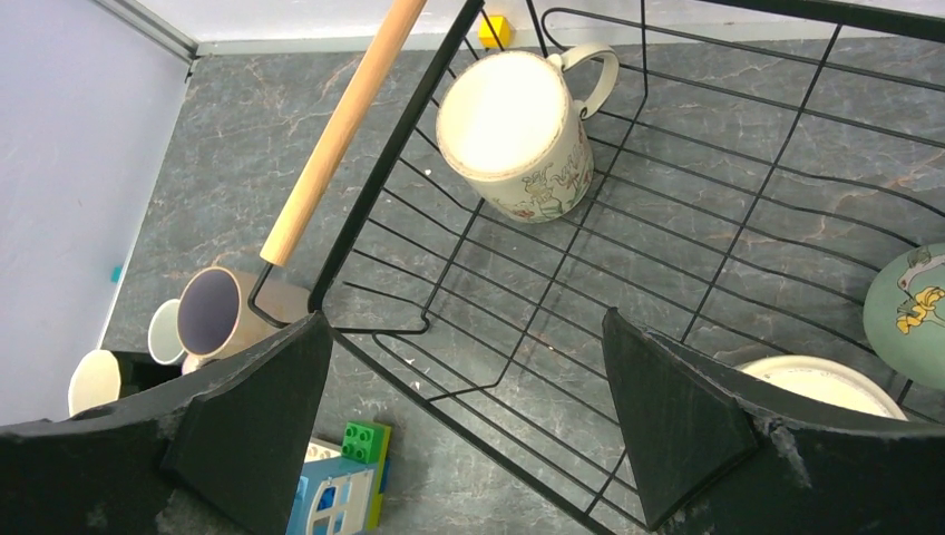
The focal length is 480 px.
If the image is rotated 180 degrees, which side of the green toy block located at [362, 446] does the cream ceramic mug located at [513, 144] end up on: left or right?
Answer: left
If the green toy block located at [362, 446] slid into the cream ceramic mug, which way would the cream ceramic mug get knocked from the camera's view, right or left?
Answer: right
